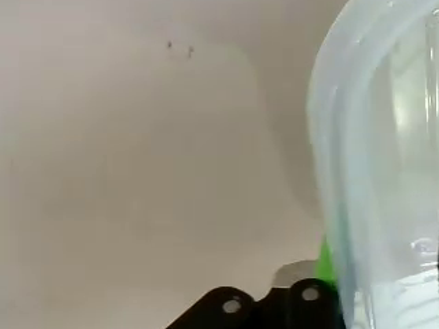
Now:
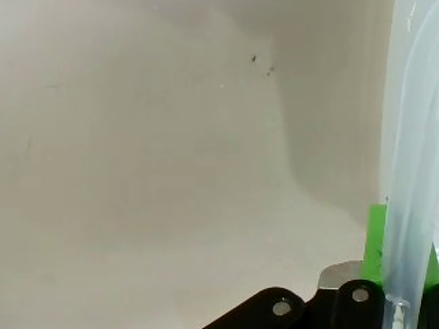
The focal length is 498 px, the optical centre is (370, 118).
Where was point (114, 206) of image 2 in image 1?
[94, 204]
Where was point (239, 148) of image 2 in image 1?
[182, 132]
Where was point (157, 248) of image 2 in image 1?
[143, 241]
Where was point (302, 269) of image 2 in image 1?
[289, 249]
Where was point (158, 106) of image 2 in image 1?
[100, 104]
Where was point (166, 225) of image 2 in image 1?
[143, 217]
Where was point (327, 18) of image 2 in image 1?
out of view
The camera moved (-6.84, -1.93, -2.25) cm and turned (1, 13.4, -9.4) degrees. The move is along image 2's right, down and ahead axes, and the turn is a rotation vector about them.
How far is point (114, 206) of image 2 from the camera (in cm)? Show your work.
Same point in image 1: (94, 204)
Lens distortion: too large to triangulate
Depth ≈ 19.1 cm
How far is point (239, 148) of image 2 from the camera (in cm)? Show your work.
Same point in image 1: (182, 132)
Lens distortion: too large to triangulate
Depth ≈ 19.5 cm
